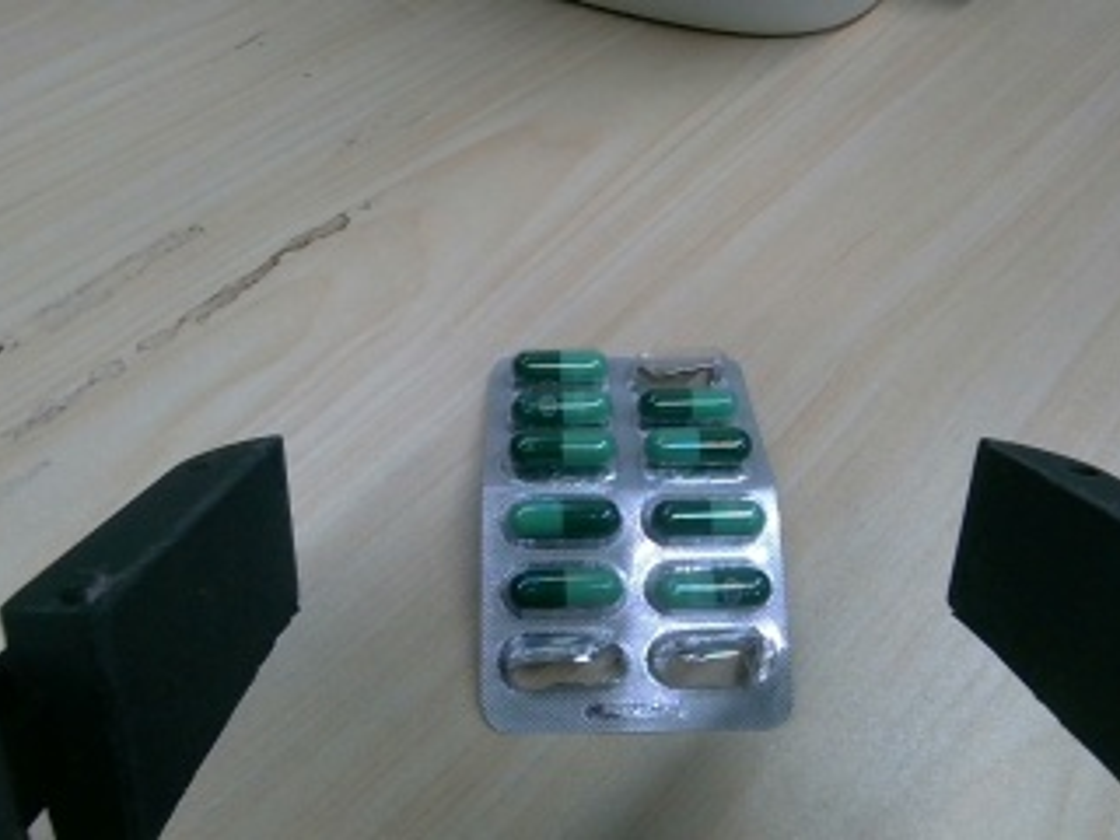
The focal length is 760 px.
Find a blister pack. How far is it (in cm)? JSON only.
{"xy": [631, 565], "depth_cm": 14.8}
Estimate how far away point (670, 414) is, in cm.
16.5
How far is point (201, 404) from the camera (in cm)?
17.2
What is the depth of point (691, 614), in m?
0.14
